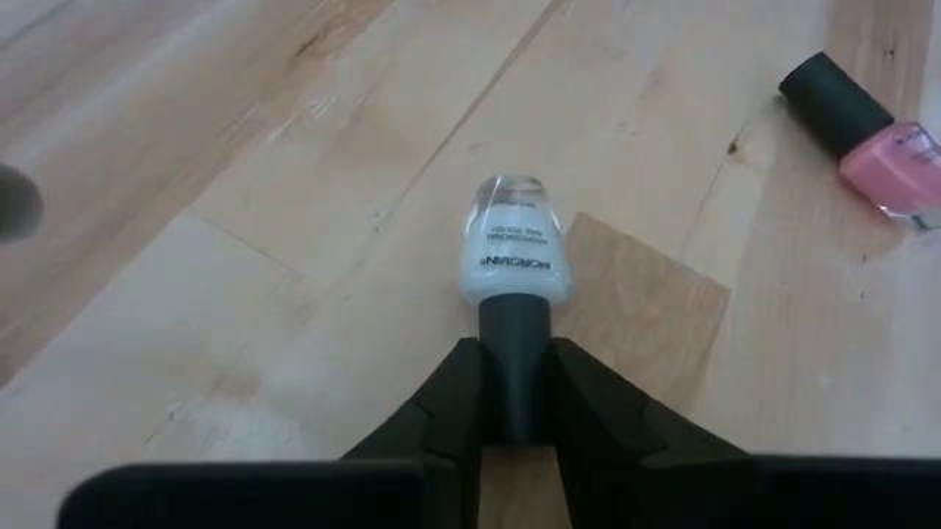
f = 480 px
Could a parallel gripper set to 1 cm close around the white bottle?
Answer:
No.
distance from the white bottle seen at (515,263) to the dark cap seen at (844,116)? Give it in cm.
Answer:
Roughly 10 cm.
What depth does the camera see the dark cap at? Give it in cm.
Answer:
Roughly 12 cm.
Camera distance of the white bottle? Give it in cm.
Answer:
Roughly 10 cm.
